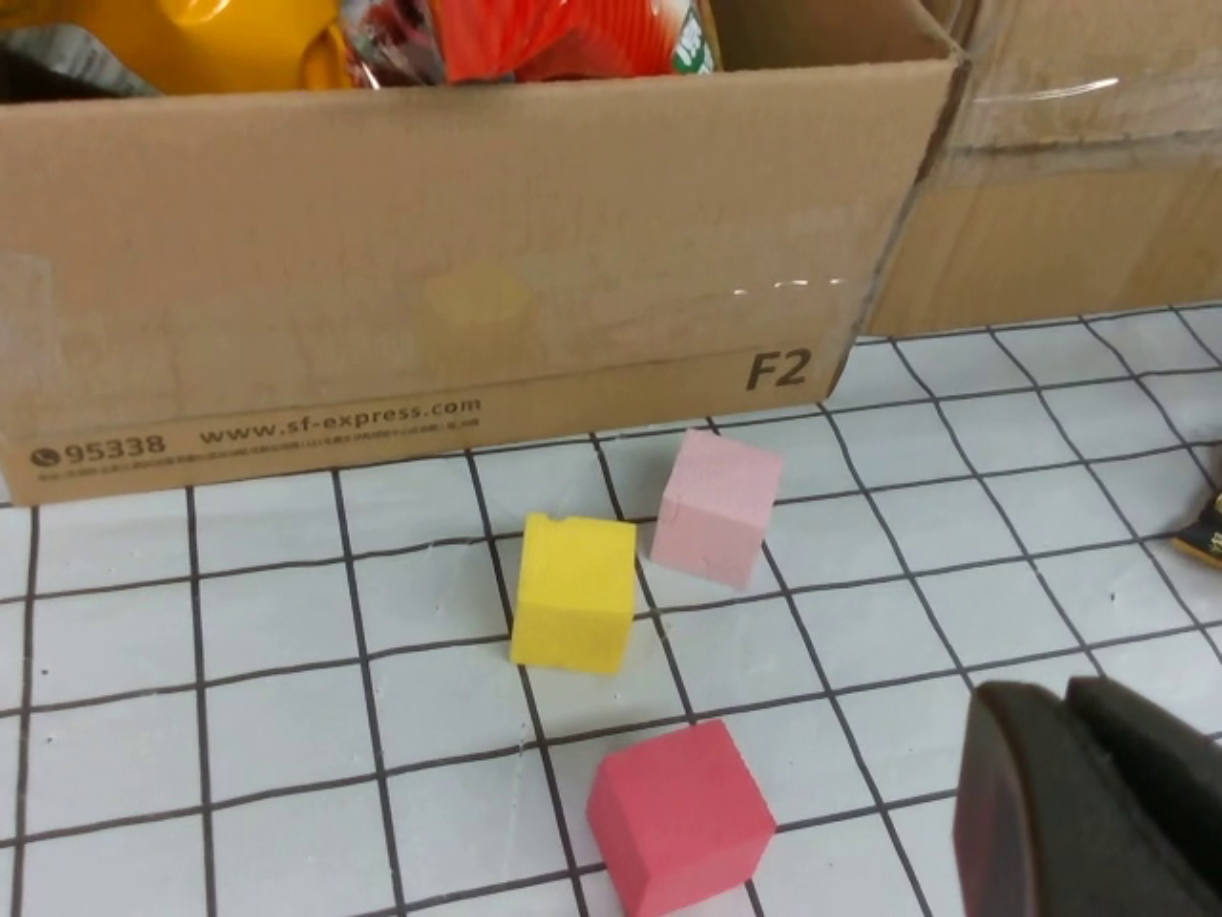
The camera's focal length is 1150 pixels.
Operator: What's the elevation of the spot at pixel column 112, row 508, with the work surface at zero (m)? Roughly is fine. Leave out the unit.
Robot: 0.00
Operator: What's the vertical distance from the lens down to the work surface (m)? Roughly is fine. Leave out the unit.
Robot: 0.33
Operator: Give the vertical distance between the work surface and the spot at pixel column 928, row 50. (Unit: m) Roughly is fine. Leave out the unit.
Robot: 0.15
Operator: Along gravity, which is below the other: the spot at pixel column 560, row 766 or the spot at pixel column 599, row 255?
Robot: spot at pixel column 560, row 766
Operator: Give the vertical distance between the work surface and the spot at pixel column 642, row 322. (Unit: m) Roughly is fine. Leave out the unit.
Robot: 0.06
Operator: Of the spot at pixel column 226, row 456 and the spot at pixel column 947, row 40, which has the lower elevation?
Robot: spot at pixel column 226, row 456
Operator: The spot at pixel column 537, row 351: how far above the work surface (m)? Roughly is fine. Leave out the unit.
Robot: 0.05
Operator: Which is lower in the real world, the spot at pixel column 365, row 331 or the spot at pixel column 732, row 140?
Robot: spot at pixel column 365, row 331
